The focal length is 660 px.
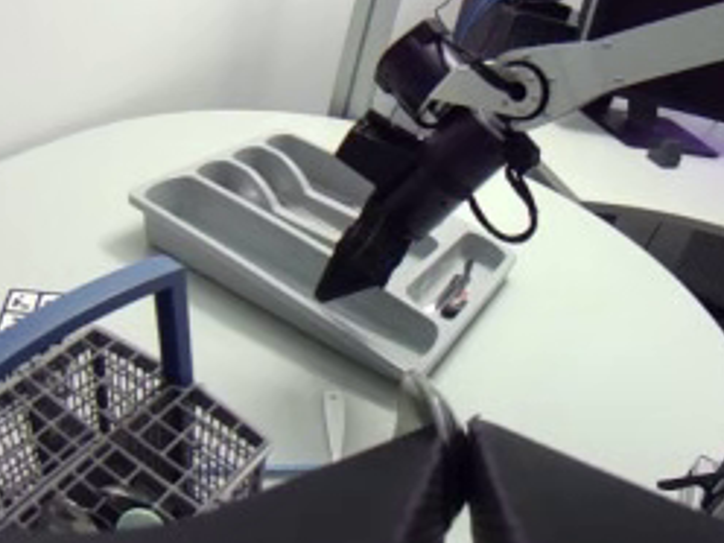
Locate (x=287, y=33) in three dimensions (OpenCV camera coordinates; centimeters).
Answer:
(-15.8, -47.1, 125.8)

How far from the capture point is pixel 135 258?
0.673 meters

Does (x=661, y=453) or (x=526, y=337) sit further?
(x=526, y=337)

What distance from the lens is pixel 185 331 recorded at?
1.167 feet

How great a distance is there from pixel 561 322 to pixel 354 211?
27.8cm

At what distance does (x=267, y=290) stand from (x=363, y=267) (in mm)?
134

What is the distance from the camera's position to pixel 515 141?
1.547 feet

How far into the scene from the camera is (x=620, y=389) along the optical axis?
2.126 ft

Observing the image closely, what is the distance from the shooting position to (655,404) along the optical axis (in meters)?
0.638

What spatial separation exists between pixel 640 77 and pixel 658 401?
1.279ft

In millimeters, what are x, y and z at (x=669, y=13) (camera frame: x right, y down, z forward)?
(637, -554, 1214)

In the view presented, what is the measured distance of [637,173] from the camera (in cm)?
125.1

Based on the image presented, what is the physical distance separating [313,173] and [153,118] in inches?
11.64

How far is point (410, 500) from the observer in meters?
0.065

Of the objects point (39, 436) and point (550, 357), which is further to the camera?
point (550, 357)

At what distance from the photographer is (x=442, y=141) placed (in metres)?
0.477

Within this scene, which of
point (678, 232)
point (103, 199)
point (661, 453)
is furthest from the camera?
point (678, 232)

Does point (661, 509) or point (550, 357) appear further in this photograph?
point (550, 357)

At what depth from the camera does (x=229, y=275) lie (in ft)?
2.103

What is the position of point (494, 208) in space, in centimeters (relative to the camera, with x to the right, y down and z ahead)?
(19.2, -9.2, 94.5)

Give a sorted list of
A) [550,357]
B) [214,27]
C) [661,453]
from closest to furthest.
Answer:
[661,453] → [550,357] → [214,27]

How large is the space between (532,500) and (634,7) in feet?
4.461

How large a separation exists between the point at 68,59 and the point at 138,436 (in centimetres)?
68.1
